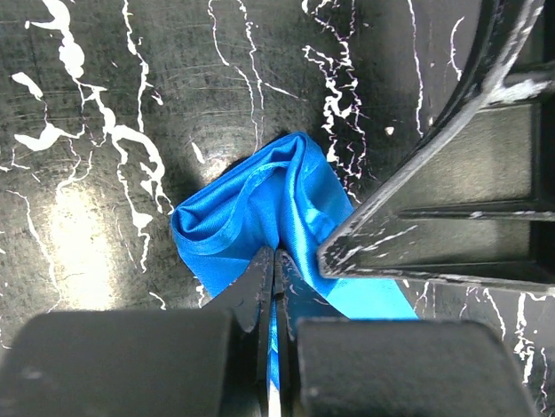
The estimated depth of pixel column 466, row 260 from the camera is 11.7 centimetres.
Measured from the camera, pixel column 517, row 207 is 10.5 centimetres away.
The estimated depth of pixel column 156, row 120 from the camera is 15.1 centimetres.
